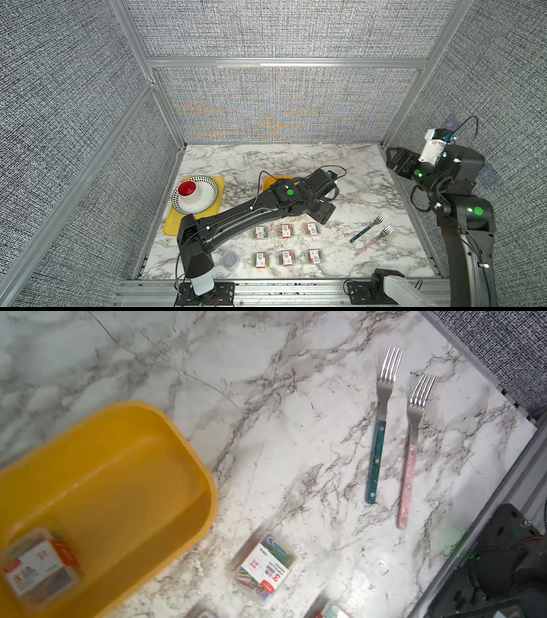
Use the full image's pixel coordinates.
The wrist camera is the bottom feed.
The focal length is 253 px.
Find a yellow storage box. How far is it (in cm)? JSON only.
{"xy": [140, 481], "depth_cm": 30.3}
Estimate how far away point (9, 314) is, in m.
0.309
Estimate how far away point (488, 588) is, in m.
0.321
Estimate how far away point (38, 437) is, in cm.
29.4
